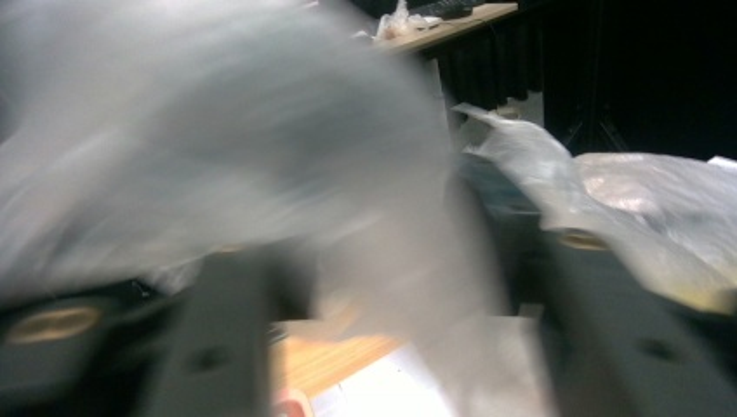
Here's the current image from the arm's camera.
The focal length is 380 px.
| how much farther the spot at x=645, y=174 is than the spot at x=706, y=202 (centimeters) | 6.6 |
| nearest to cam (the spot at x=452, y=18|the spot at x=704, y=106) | spot at x=704, y=106 |
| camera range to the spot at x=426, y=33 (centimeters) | 115.8 |
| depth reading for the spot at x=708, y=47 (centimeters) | 97.3 |
